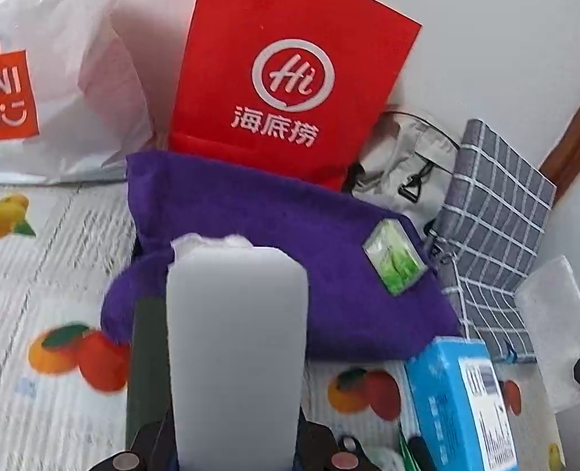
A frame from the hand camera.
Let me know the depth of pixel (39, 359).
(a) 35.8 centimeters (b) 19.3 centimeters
(b)
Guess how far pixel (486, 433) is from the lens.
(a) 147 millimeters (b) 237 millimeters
(b)
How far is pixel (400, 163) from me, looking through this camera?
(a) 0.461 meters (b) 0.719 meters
(a)
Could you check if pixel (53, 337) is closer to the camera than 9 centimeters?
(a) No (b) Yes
(a)
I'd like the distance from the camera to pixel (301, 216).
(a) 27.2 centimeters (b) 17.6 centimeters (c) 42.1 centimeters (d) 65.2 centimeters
(c)
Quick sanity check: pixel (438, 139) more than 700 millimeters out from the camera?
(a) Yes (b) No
(b)
